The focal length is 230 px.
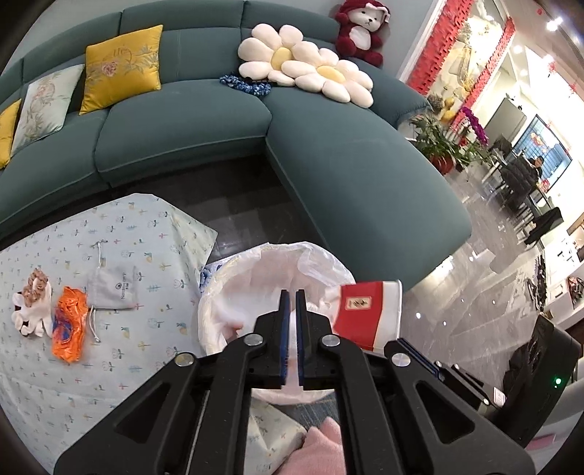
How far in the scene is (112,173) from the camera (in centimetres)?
58.3

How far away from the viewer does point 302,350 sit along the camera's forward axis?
0.078m

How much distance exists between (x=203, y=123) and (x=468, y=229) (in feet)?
3.894

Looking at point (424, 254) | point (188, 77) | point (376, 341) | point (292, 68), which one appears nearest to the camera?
point (376, 341)

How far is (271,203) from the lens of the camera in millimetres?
1047

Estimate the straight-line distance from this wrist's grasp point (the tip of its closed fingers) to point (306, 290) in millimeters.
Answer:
304

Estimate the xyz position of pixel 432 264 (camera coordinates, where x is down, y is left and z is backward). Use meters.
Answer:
(0.085, -0.446, -0.614)

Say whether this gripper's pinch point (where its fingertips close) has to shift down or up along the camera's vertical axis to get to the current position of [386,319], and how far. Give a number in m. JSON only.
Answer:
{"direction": "down", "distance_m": 0.042}

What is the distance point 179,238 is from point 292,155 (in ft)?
1.571

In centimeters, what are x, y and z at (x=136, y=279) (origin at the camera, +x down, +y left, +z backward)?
(6.8, 25.6, -29.9)

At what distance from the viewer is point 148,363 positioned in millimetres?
236

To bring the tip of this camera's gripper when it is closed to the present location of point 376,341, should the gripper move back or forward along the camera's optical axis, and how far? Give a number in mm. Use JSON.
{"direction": "forward", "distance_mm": 47}

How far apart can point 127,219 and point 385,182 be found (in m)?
0.704

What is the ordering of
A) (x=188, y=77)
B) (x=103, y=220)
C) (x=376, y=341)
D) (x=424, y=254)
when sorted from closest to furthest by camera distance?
(x=376, y=341) < (x=103, y=220) < (x=424, y=254) < (x=188, y=77)

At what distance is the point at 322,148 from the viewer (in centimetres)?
69.0

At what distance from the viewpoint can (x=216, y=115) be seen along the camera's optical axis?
0.708 metres

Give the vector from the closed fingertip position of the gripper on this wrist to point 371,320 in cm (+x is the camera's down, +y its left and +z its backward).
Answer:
(4.4, -7.5, -6.4)

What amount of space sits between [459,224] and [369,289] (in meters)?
0.798

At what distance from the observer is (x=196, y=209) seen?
3.017 ft

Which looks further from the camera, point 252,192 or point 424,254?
point 252,192

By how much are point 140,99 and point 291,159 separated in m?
0.717

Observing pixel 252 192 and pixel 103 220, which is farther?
pixel 252 192

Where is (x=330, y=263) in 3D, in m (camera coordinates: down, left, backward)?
(0.044, -0.064, -0.371)

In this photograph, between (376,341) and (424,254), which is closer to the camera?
(376,341)

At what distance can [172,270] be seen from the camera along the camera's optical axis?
327 mm

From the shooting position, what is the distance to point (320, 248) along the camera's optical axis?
38.1 centimetres

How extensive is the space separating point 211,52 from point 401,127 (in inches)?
46.35
